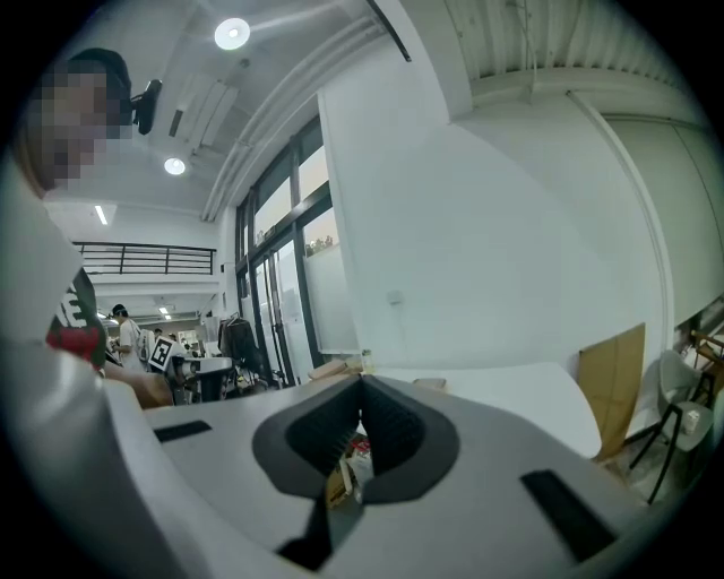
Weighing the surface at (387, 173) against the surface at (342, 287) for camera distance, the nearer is the surface at (387, 173).
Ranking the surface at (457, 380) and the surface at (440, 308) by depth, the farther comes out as the surface at (440, 308).
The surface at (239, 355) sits 2540 millimetres from the camera.
